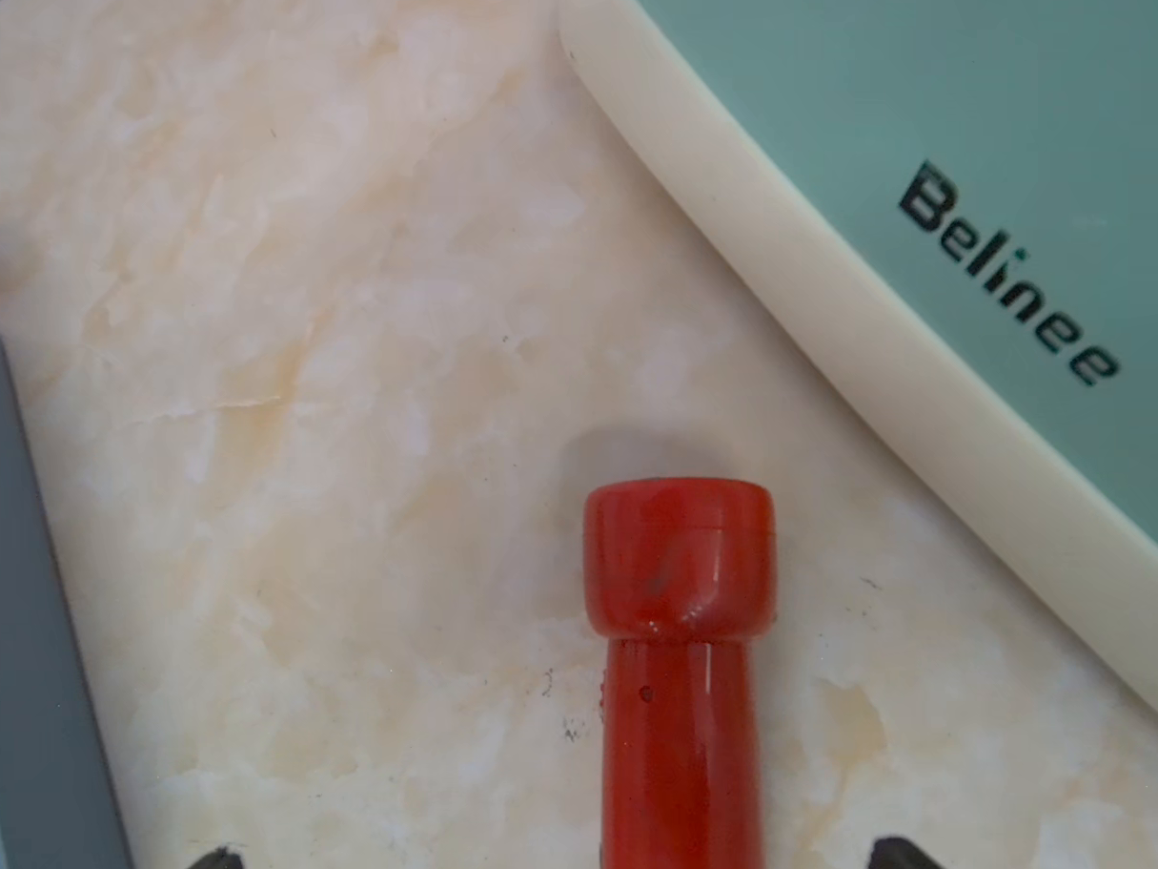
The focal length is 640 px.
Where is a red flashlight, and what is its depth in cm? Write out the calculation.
Position in the image: (679, 538)
Endpoints: (603, 798), (759, 794)
Size in the image = √((759 - 603)² + (798 - 794)²) = 156 px
Actual size ≈ 3.4 cm
Depth = focal length × actual size / size in the image = 640 × 3.4 / 156 = 13.9 cm
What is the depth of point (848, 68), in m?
0.11
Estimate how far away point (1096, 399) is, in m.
0.10
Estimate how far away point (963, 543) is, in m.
0.16
